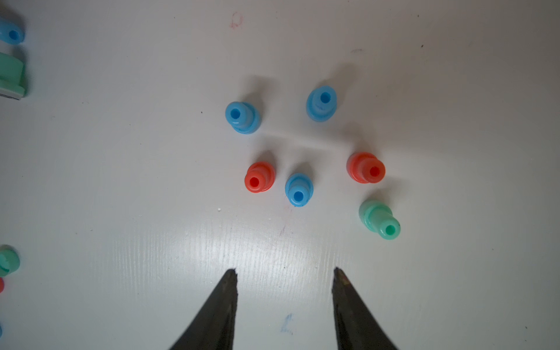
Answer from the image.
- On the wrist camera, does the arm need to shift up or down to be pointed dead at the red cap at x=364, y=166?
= up
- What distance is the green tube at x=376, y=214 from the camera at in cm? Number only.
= 16.9
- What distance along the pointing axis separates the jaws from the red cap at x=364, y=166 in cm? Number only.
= 7.9
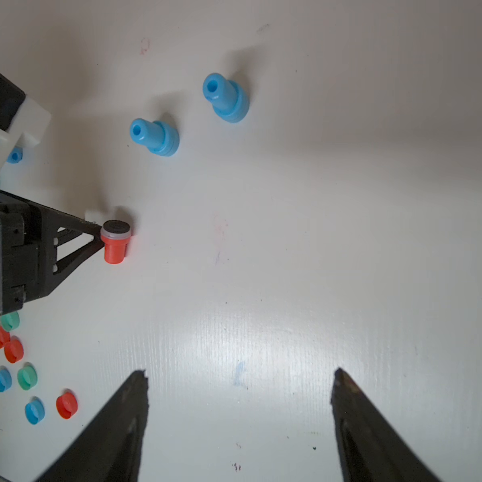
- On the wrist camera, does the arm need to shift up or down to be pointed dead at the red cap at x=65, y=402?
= down
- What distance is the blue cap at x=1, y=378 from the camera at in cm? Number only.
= 35.6
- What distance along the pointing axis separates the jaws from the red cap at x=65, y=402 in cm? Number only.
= 13.8
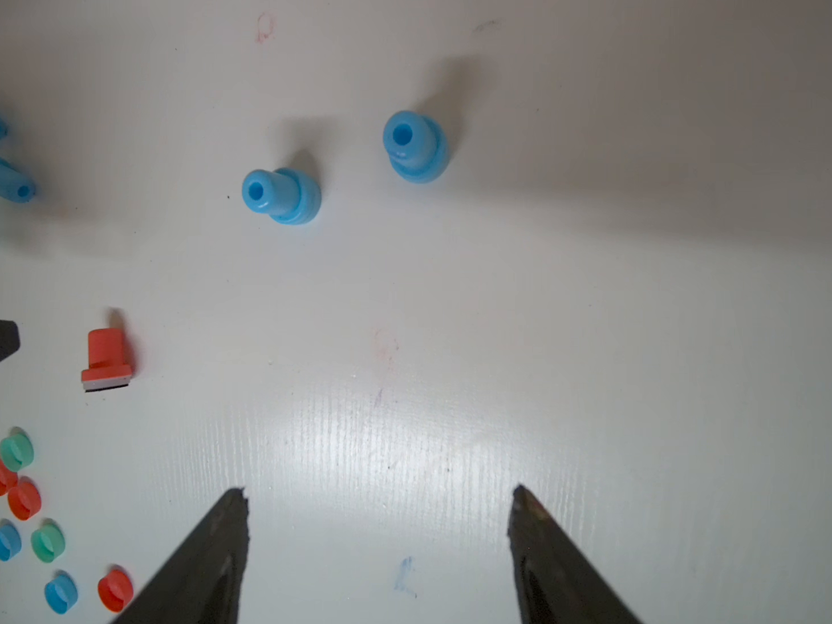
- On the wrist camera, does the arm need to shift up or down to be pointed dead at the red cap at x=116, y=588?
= down
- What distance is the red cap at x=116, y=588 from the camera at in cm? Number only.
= 28.6
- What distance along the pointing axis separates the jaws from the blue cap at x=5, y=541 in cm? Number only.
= 13.1
